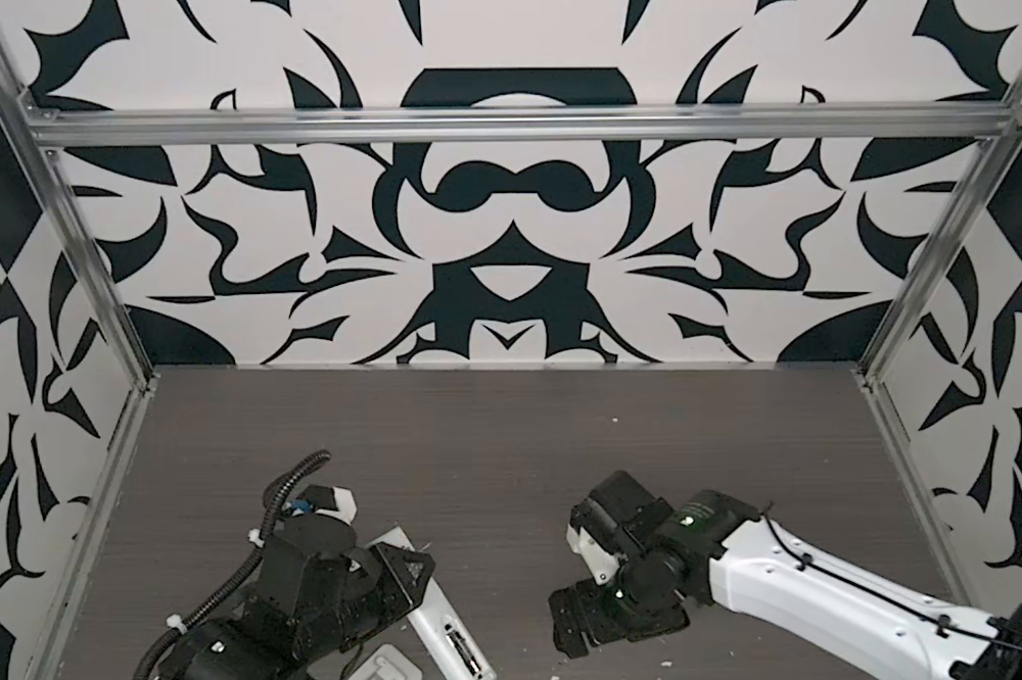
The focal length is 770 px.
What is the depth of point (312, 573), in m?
0.576
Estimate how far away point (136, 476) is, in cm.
111.5
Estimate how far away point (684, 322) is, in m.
1.215
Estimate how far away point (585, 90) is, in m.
0.936
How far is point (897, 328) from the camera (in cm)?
118.5
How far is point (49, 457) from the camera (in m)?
1.016
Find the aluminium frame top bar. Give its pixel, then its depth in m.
(40, 124), 0.936 m
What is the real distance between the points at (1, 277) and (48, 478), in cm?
26.4
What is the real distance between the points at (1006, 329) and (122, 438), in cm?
125.3
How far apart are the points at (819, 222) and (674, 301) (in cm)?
22.3
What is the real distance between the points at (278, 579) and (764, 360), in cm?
97.4
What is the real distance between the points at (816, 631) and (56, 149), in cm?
101.5
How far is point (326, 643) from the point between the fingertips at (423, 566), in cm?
17.7
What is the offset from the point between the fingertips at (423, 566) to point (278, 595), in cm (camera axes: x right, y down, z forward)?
-9.3, -1.0, -21.0
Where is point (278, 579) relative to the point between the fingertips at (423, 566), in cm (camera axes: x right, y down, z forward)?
-9.2, -2.3, -21.2
